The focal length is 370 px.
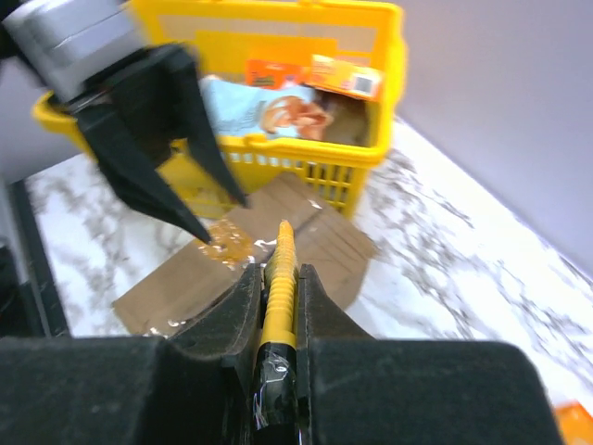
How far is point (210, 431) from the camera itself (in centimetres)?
5.9

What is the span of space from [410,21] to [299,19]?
0.193m

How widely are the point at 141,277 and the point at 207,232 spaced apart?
369 mm

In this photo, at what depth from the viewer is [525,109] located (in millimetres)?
518

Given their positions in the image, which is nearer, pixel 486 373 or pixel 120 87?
pixel 486 373

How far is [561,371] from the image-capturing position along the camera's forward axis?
48.6cm

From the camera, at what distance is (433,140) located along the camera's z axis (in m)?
0.715

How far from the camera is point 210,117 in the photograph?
0.879 feet

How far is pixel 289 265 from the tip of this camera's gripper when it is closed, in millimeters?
13

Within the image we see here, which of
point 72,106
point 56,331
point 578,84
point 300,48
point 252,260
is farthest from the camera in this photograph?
point 300,48

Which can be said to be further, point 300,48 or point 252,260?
point 300,48

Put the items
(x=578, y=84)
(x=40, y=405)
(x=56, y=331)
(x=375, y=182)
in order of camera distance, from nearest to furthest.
(x=40, y=405), (x=578, y=84), (x=56, y=331), (x=375, y=182)

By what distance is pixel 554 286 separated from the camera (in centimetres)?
55.0

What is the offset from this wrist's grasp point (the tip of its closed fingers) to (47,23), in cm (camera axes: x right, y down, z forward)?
(-11.1, -11.3, 1.9)

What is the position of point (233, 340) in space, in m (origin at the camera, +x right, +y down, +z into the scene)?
(-0.014, 0.025, 0.077)

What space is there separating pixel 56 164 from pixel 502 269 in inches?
34.60

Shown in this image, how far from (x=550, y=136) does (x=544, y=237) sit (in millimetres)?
179

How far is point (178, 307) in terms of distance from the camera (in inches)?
14.47

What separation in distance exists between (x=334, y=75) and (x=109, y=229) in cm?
46.2

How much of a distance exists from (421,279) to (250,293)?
1.653 ft

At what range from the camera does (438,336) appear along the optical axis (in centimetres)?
51.9

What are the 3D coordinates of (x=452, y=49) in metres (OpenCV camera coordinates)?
(0.244, -0.278, 0.573)

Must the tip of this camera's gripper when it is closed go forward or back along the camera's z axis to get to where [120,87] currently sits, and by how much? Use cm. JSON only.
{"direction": "forward", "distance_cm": 6.8}

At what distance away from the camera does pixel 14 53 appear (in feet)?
0.795

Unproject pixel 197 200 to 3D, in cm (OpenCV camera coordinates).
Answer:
(-16.3, -3.8, 58.6)

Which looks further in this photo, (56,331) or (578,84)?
(56,331)

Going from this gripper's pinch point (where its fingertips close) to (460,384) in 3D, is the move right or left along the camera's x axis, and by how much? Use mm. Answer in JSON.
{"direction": "right", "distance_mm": 21}
